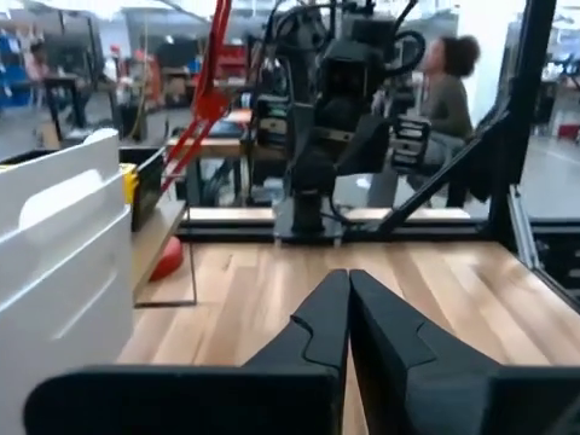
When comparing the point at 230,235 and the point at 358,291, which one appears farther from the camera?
the point at 230,235

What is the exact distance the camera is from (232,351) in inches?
17.90

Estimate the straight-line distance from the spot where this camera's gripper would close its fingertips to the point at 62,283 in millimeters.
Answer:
135

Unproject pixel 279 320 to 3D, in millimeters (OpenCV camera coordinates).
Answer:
(-13, 133, 506)

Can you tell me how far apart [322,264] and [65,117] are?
4672mm

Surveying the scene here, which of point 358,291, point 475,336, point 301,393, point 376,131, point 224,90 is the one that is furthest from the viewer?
point 224,90

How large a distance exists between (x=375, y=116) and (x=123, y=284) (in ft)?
0.911

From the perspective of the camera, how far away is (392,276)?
60.3 centimetres

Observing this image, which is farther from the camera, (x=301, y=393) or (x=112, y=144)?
(x=112, y=144)

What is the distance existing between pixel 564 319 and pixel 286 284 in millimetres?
381

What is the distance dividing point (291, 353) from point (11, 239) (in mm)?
130

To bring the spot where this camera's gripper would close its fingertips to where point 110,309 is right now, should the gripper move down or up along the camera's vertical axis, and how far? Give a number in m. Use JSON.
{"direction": "down", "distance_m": 0.033}

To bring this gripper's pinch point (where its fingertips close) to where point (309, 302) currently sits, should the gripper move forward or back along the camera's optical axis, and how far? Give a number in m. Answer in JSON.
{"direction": "back", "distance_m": 0.026}

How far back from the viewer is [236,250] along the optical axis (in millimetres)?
700

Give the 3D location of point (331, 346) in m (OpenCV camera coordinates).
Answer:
(0.007, 0.021, 0.063)

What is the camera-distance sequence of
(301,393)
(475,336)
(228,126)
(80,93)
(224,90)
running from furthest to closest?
1. (80,93)
2. (228,126)
3. (224,90)
4. (475,336)
5. (301,393)

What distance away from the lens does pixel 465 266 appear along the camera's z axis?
0.626m

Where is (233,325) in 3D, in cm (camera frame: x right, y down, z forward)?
(-7.1, 13.7, 50.1)

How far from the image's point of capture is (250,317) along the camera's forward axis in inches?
20.34

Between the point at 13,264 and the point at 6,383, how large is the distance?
0.046 metres

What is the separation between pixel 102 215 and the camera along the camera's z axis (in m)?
0.209

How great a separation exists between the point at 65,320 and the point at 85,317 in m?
0.016

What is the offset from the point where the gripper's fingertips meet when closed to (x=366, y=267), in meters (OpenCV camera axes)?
(0.107, 0.062, 0.522)

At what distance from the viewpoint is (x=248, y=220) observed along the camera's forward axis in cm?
78.9

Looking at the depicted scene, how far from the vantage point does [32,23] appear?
4231 mm

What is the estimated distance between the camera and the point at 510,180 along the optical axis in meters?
0.667

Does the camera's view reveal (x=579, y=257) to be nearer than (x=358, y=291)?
No
